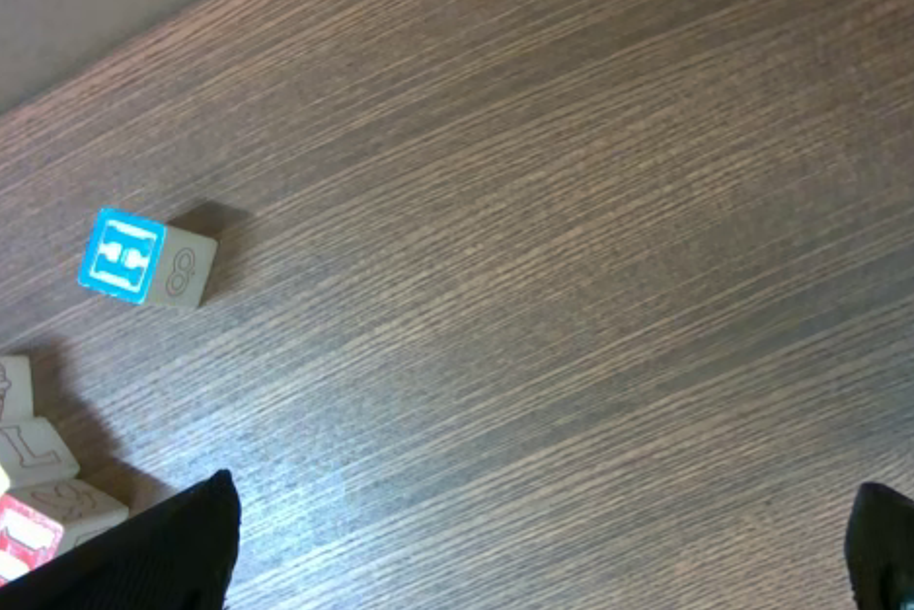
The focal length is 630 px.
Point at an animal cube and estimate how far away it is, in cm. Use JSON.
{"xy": [149, 260], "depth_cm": 22.9}
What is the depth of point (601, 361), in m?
0.231
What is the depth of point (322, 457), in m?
0.242
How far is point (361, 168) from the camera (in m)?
0.254
